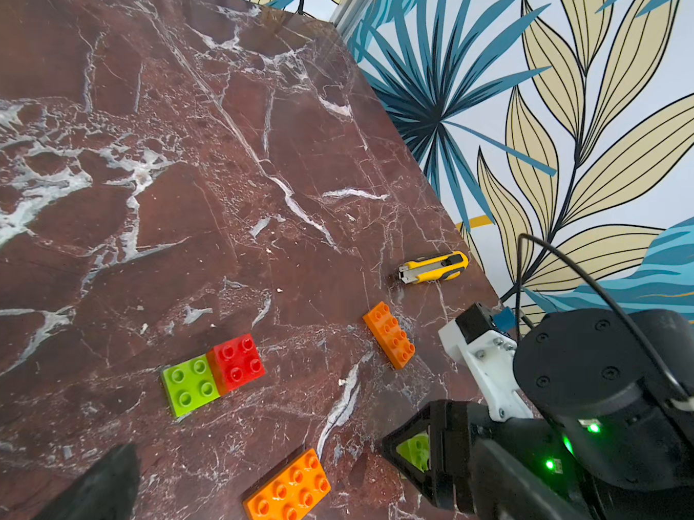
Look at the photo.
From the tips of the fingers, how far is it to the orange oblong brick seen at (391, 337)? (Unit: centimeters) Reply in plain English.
About 29.8 cm.
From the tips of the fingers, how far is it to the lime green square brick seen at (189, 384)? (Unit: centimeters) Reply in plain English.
About 17.6 cm.
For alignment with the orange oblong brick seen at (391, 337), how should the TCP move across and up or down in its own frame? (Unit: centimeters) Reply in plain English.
Shift 9.7 cm right and 14.9 cm down.
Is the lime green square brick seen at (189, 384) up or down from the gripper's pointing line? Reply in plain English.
You'd move down.
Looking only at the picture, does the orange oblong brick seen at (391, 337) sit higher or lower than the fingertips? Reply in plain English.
The orange oblong brick seen at (391, 337) is higher in the picture.
